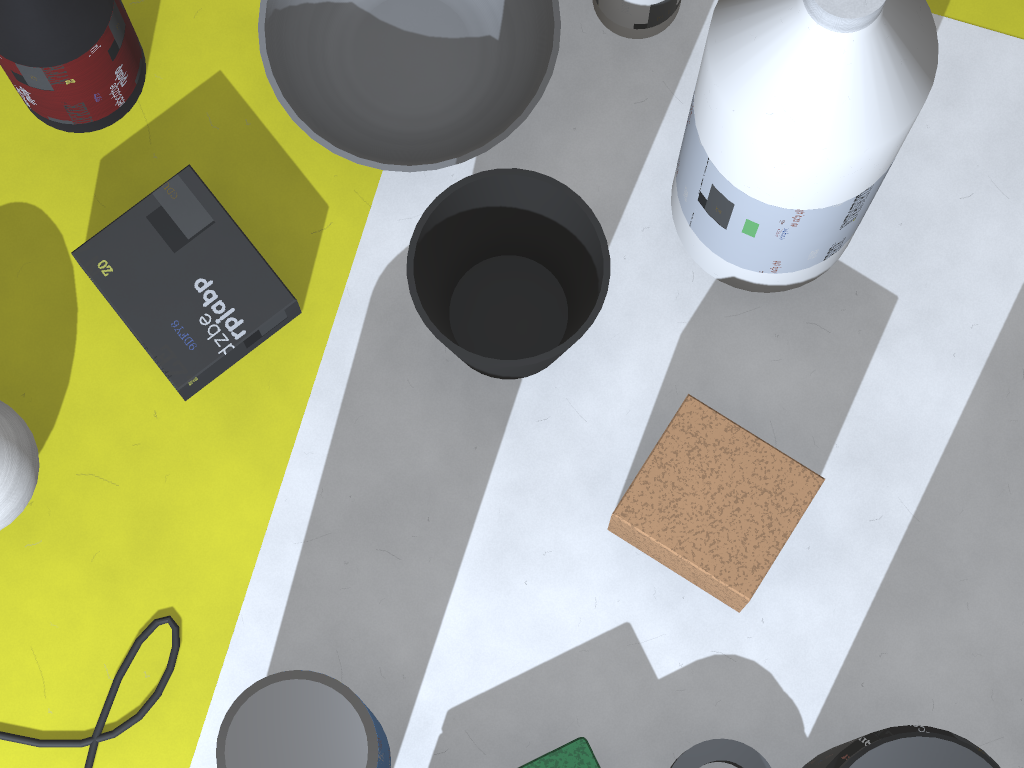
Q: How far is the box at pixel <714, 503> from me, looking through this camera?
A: It's about 1.14 m away.
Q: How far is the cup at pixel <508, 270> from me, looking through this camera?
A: It's about 1.21 m away.
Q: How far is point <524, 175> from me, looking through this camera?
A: It's about 1.12 m away.
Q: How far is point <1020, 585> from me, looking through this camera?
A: It's about 1.19 m away.
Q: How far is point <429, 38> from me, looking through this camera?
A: It's about 1.23 m away.
